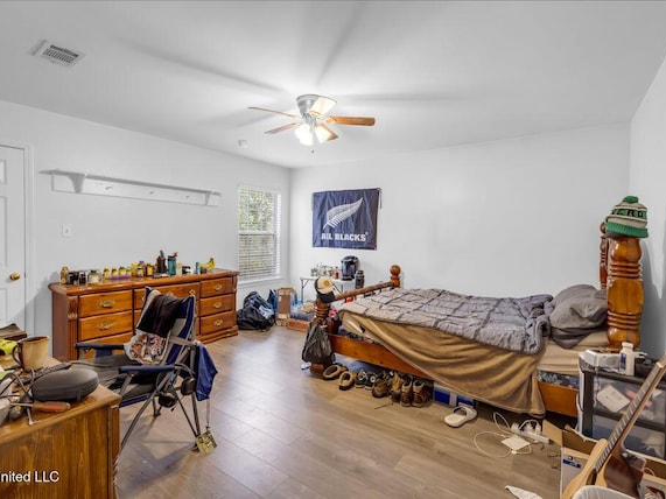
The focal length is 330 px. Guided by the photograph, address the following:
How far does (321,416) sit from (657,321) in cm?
230

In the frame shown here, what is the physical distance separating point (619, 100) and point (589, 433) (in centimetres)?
258

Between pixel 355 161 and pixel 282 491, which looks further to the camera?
pixel 355 161

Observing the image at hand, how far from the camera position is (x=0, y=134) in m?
2.88

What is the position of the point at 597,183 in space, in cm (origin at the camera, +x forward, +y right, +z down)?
(337, 266, -66)

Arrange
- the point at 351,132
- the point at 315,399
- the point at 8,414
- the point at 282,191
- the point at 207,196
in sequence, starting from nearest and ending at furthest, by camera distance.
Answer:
1. the point at 8,414
2. the point at 315,399
3. the point at 351,132
4. the point at 207,196
5. the point at 282,191

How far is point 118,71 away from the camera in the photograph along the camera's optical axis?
235cm

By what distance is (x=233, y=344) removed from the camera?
4047 millimetres

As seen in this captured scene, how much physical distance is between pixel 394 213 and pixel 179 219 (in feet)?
9.61

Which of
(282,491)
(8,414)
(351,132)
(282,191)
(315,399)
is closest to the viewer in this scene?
(8,414)

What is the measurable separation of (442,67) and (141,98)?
8.03ft

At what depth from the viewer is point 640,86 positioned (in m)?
2.48

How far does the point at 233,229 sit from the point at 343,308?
2.54 meters

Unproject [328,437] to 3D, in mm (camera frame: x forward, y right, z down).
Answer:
(2232, -33, 1274)

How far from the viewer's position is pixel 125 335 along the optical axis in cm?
330

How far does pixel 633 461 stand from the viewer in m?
1.39

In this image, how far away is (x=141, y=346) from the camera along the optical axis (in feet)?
7.34

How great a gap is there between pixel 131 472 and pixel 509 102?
3.73 metres

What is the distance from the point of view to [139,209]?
12.8ft

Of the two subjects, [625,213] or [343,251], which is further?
[343,251]

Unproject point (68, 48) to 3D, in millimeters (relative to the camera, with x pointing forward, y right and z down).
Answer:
(2053, -1668, -1267)

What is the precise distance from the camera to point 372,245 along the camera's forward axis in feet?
16.1

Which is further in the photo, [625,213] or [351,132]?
[351,132]
